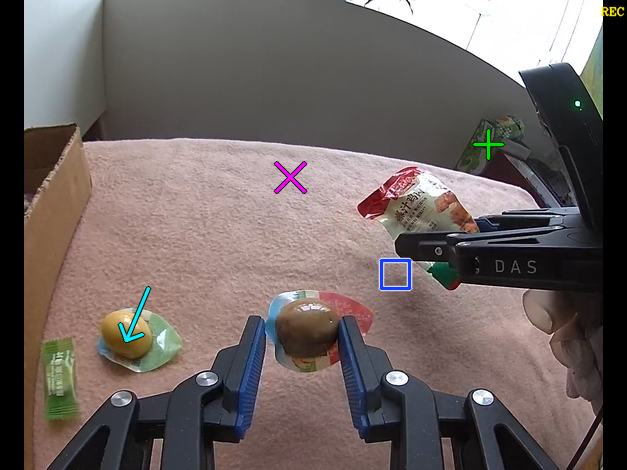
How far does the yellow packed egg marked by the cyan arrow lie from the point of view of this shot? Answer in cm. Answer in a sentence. It's roughly 11.7 centimetres from the lens.
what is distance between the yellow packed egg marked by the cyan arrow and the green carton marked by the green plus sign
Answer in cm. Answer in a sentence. The distance is about 99.8 centimetres.
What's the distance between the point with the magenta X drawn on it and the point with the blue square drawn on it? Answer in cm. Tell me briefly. ~12.7 centimetres
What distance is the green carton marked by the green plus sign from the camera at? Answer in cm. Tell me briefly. About 77.9 centimetres.
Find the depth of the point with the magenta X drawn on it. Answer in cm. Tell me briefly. 26.3 centimetres.
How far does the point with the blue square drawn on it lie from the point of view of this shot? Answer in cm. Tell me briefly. Roughly 21.4 centimetres.
